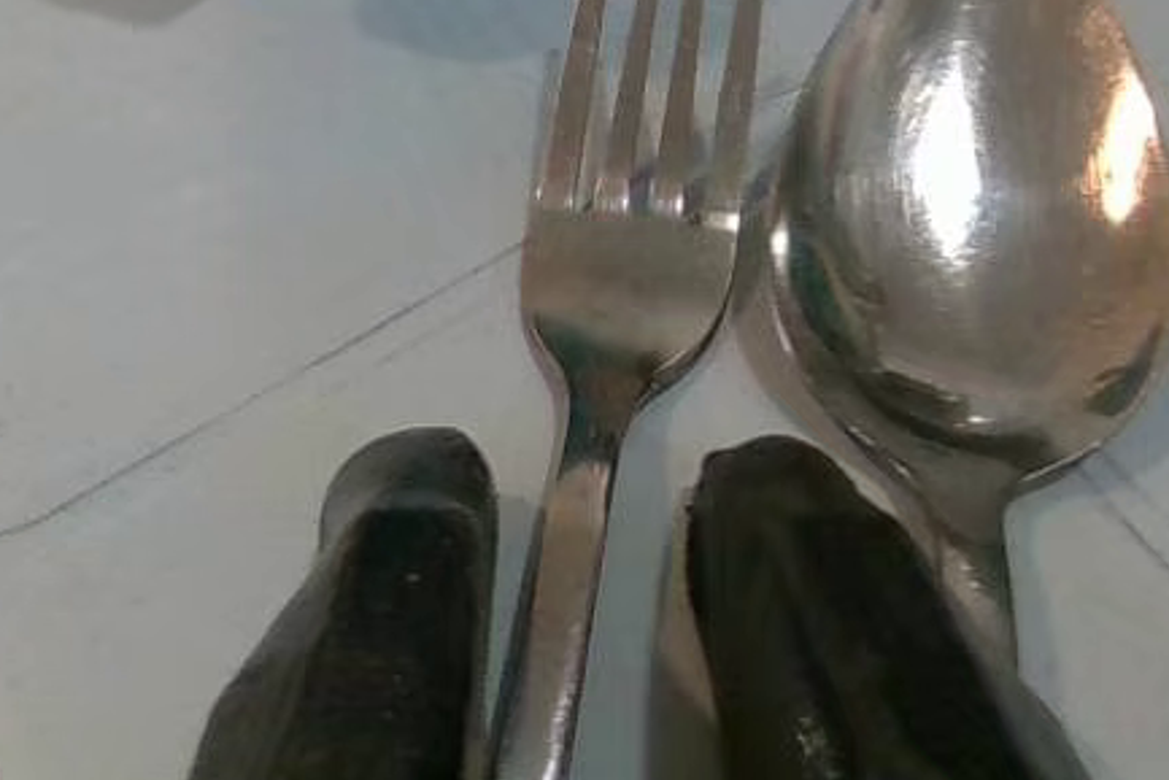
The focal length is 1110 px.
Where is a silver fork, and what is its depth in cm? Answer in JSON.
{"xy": [630, 260], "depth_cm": 12.2}
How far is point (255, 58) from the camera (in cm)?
15.4
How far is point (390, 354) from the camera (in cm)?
12.0
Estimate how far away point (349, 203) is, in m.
0.135
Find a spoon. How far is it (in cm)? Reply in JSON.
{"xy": [973, 201], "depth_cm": 10.7}
